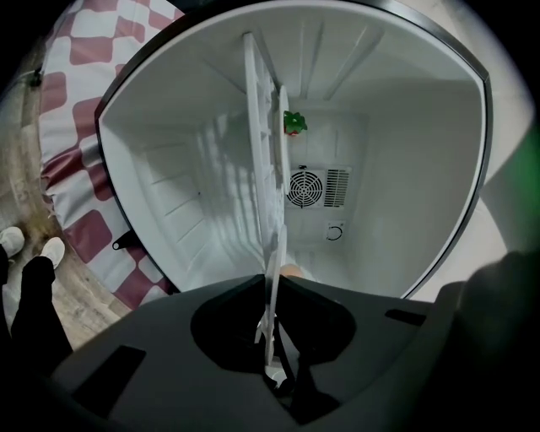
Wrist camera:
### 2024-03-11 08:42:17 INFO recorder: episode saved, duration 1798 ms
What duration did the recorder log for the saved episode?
1798 ms

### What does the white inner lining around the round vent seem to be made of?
Plastic

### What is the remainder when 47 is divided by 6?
5

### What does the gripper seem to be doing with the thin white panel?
Moving it inside the mini fridge

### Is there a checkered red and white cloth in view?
Yes

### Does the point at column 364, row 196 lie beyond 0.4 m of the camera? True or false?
False.

